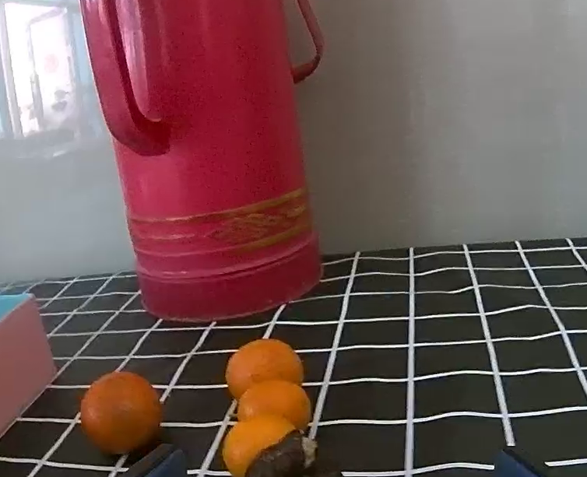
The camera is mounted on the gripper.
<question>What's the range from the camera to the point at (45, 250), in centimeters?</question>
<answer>About 58.3 cm.</answer>
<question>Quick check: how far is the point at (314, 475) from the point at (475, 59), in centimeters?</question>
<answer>38.5 cm</answer>
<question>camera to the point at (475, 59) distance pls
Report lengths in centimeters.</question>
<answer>The camera is 46.1 cm from the point at (475, 59).</answer>
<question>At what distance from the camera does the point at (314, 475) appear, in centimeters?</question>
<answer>19.7 cm from the camera.</answer>
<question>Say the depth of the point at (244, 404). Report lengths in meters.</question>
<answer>The point at (244, 404) sits about 0.249 m away.</answer>
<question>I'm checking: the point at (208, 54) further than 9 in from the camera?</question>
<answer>Yes.</answer>
